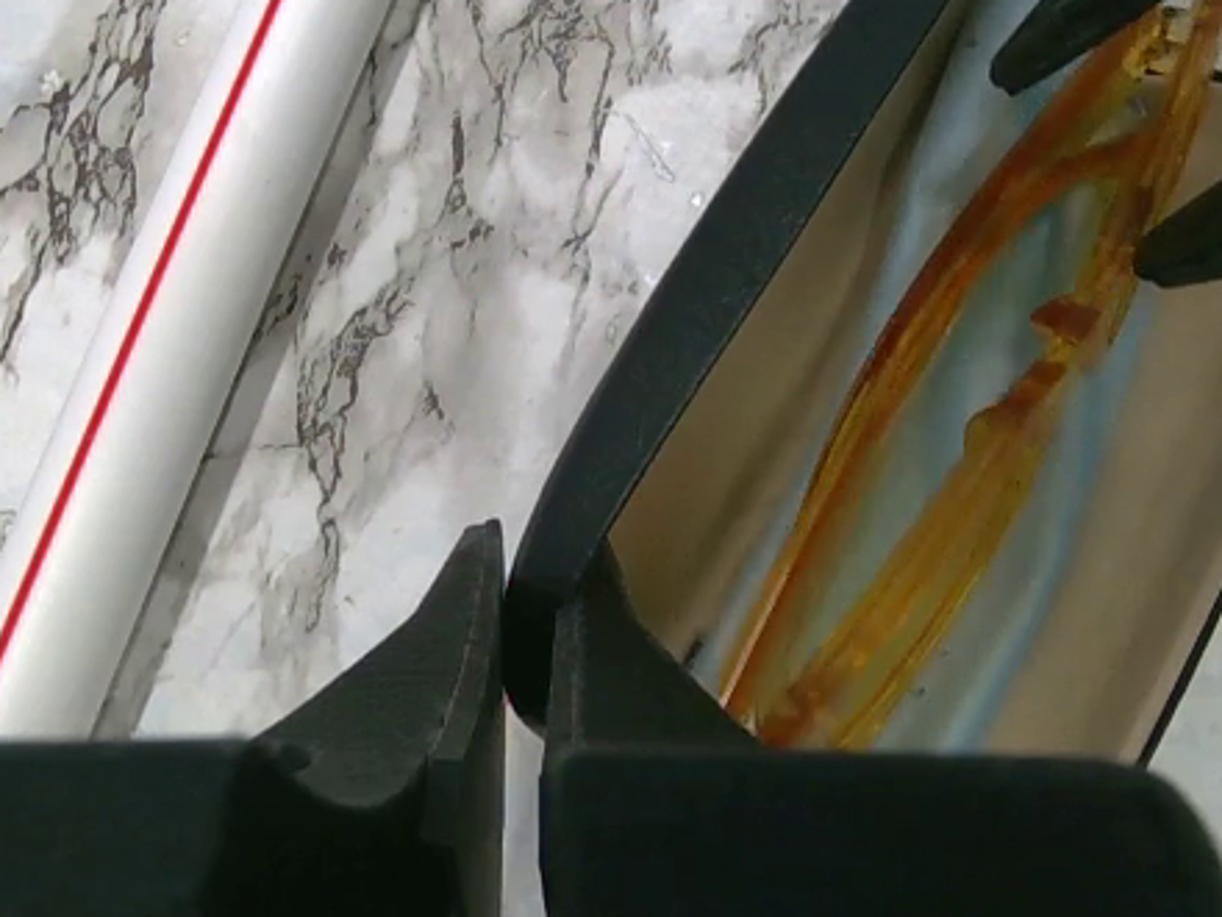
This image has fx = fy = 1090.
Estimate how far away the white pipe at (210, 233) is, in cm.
18.0
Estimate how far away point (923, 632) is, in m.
0.173
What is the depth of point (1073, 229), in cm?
18.0
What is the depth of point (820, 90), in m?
0.130
